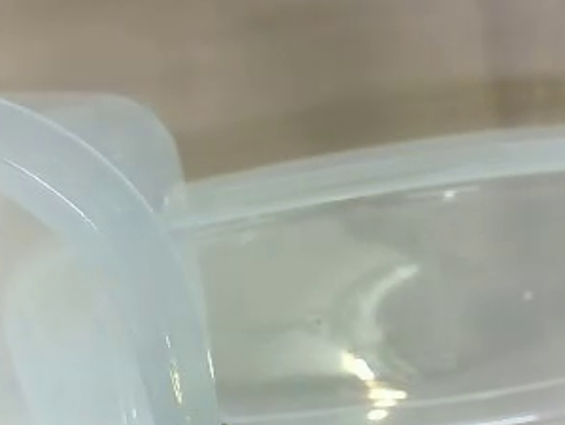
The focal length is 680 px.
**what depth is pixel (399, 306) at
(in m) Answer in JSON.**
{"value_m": 0.342}

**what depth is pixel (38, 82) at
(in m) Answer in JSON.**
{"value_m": 0.306}

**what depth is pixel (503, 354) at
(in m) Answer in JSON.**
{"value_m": 0.351}

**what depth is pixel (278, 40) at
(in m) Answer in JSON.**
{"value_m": 0.298}

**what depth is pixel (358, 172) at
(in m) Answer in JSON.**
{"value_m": 0.319}

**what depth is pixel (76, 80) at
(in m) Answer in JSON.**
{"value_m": 0.306}

